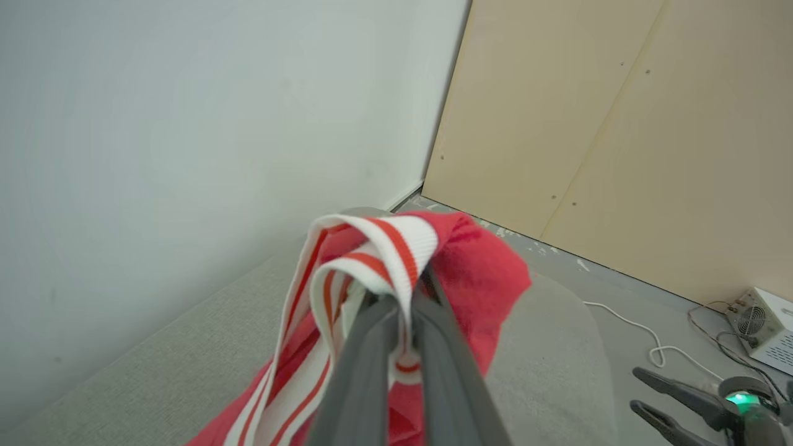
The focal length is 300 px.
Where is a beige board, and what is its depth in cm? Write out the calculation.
Position in the image: (549, 50)
Opposite edges: (456, 65), (602, 120)
Size in pixels = √((602 - 456)² + (120 - 65)²) = 156 px
Actual size ≈ 52.1 cm
Distance = focal length × actual size / size in pixels = 300 × 52.1 / 156 = 100.2 cm
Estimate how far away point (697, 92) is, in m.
0.863
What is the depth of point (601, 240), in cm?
116.9
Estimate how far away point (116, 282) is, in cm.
36.2
